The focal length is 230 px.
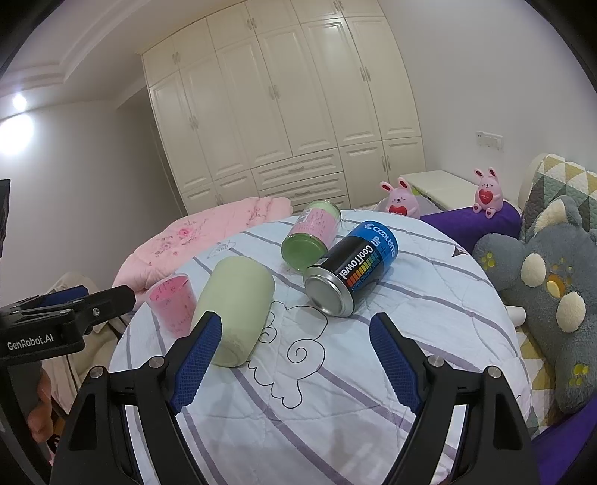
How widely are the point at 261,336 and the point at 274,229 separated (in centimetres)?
29.8

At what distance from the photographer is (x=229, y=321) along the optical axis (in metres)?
0.194

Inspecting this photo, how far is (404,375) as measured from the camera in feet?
0.235

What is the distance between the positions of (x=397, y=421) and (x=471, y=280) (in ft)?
0.606

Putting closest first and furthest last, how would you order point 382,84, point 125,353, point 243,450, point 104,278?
1. point 243,450
2. point 125,353
3. point 382,84
4. point 104,278

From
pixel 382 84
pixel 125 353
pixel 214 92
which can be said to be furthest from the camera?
pixel 214 92

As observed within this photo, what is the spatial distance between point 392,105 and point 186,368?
218.6 cm

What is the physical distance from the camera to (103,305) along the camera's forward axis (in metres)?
0.101

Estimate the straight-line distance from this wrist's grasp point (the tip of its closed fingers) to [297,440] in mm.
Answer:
99

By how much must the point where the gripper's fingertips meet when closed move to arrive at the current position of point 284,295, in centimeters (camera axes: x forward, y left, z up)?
(16.6, 1.5, -1.4)

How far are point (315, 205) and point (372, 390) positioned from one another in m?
0.289

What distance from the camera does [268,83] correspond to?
154.5 cm

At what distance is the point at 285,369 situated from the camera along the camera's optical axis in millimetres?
195

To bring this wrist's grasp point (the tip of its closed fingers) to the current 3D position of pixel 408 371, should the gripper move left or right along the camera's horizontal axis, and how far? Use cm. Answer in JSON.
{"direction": "right", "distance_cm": 4.0}

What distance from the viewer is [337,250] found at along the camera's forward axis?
0.235 m

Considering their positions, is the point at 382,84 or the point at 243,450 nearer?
the point at 243,450

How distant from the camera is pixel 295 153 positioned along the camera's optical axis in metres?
1.864

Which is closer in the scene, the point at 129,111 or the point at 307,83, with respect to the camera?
the point at 307,83

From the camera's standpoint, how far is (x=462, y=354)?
0.474 feet

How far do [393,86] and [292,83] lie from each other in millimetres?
877

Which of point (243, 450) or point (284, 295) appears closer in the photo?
point (243, 450)

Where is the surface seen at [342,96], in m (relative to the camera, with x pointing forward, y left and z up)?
(1.566, -0.399, 1.346)

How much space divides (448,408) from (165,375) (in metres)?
0.095

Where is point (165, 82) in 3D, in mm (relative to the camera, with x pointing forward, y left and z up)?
(1498, 1267, 1700)

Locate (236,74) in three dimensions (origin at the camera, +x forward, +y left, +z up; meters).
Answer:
(1.495, 0.506, 1.588)

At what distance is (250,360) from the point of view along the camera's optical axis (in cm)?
21.4

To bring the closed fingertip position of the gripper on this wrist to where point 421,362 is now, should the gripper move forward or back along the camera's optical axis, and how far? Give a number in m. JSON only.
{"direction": "back", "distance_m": 0.058}
